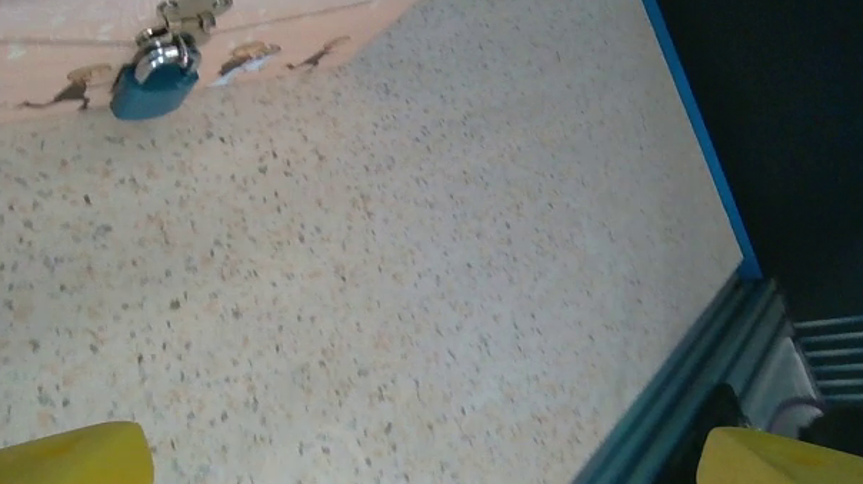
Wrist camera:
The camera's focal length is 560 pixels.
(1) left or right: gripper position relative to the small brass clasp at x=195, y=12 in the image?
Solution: right
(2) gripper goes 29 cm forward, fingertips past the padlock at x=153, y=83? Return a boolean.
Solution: true
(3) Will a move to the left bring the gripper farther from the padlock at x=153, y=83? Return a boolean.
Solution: false
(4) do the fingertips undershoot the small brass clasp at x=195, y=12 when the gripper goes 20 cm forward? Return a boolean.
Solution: false
